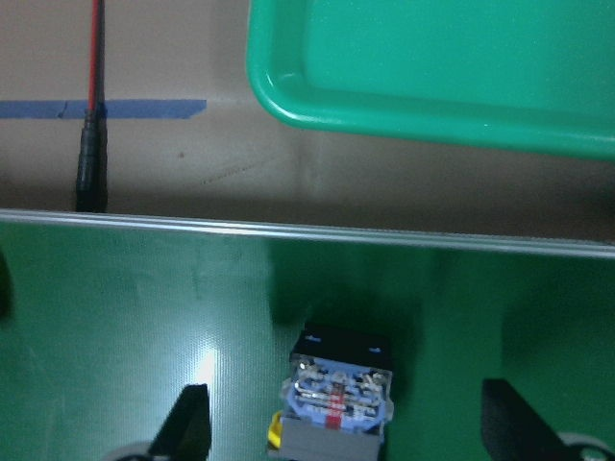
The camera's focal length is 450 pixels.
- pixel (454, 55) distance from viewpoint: 21 cm
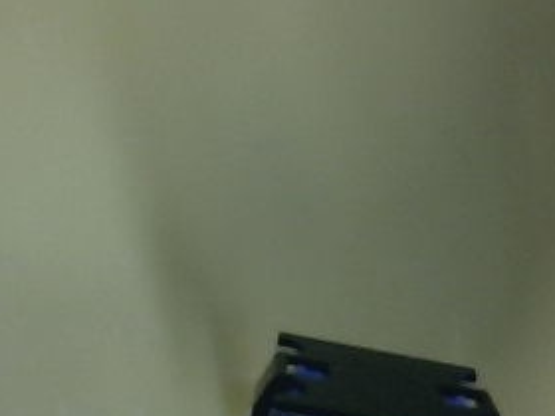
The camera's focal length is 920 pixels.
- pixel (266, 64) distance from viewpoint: 17 cm
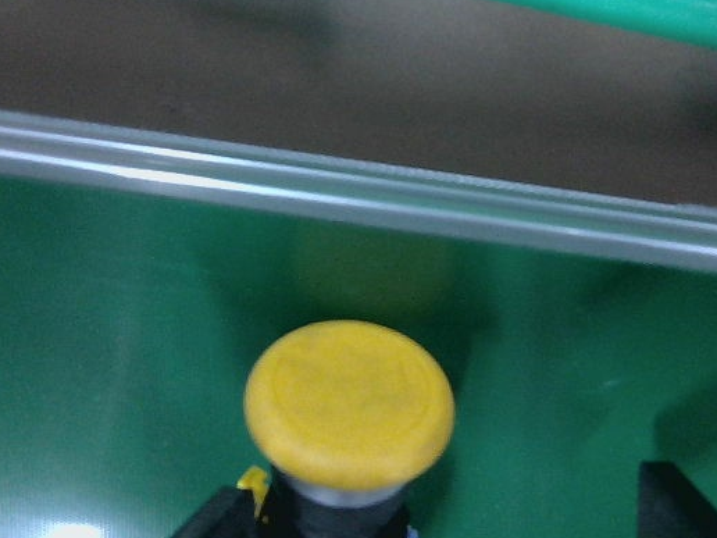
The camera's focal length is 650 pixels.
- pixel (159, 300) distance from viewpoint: 16 cm
